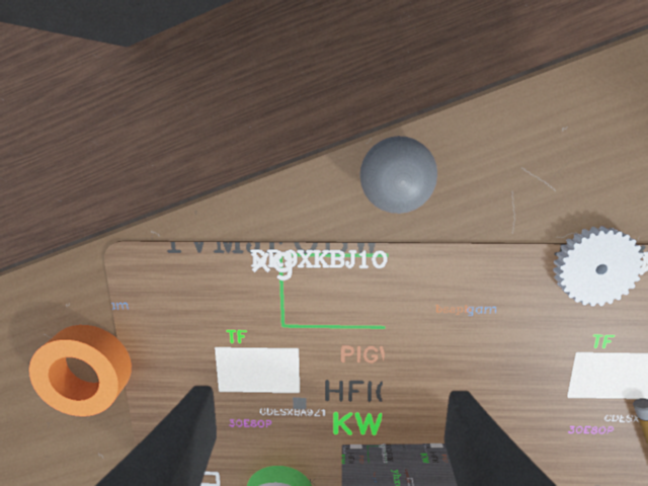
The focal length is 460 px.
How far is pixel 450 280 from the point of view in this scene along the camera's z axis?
0.28 meters

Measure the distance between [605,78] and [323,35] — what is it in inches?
30.55

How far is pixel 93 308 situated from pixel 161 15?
716mm

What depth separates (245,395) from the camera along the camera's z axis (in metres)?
0.31

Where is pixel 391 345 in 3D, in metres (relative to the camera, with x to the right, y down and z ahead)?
(0.043, 0.065, 0.290)

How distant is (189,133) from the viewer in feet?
3.26

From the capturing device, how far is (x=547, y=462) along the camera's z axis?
315 mm

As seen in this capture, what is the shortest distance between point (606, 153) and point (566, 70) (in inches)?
2.03

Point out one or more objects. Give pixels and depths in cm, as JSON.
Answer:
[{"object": "ball", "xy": [398, 174], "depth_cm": 21.9}, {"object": "gear", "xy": [610, 270], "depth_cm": 26.0}]

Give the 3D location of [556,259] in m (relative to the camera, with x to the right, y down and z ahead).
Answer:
(0.136, 0.010, 0.268)

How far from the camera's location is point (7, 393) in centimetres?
31.5

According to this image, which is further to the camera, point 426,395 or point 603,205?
point 426,395

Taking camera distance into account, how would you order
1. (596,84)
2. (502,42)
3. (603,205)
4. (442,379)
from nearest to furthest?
(596,84), (603,205), (442,379), (502,42)

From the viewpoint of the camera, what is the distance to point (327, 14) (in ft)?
2.99

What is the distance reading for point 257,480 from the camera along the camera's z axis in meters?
0.32

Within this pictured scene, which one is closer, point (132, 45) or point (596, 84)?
point (596, 84)

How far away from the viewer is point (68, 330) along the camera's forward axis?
287 mm

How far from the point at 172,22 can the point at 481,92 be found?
835 millimetres
